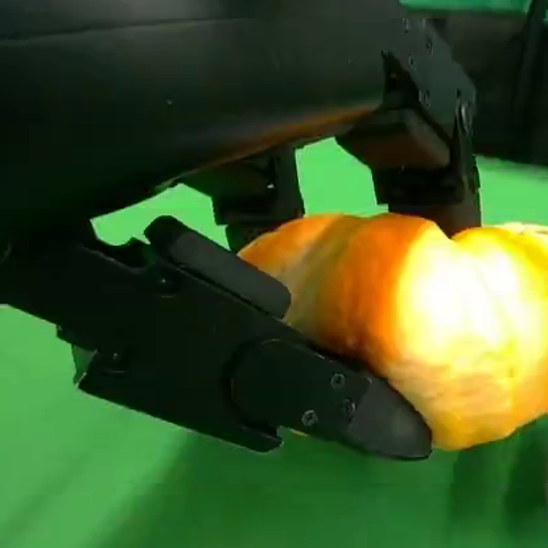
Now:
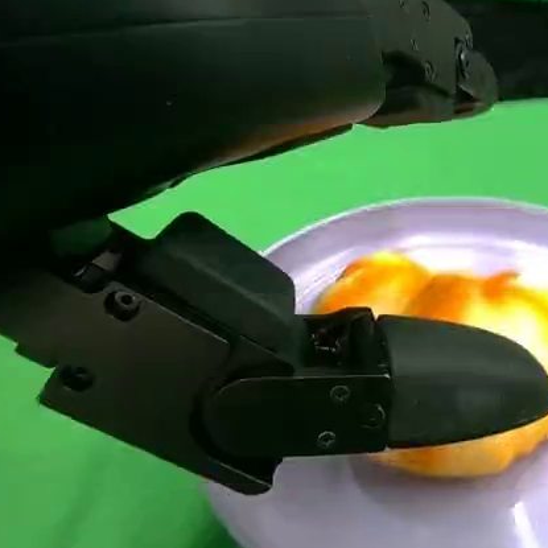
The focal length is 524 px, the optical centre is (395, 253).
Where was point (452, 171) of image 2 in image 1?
out of view
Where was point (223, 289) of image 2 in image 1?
on the gripper
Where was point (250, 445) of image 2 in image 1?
on the gripper
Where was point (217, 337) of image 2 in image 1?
on the gripper
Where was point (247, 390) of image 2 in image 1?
on the gripper
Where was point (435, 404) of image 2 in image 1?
on the gripper
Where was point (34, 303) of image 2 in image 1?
on the gripper
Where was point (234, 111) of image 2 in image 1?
on the gripper
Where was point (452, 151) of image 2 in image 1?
out of view
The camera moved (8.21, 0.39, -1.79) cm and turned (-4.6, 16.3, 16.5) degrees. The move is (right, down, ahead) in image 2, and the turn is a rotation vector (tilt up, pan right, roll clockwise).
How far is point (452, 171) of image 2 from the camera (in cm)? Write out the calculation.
Match in image 1: out of view, so can't triangulate
Depth by eye ≈ 35.7 cm
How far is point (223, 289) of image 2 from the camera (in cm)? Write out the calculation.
Match in image 1: it moves with the camera, so can't triangulate
Depth by eye ≈ 8.5 cm
